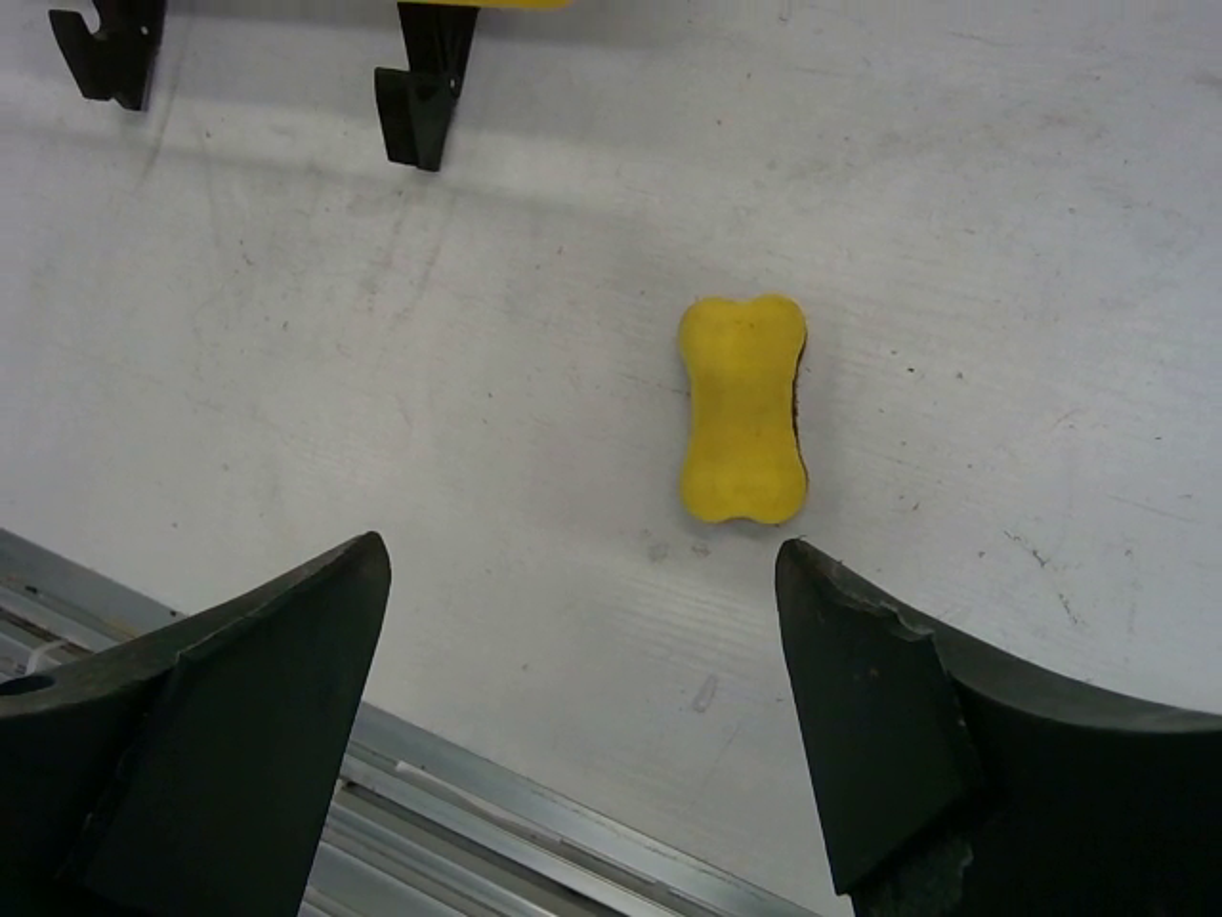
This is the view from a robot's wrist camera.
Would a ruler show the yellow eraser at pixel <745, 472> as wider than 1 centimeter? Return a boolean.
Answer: true
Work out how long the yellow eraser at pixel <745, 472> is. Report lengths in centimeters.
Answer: approximately 7 centimeters
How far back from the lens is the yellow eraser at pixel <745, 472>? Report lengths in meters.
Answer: approximately 0.24 meters
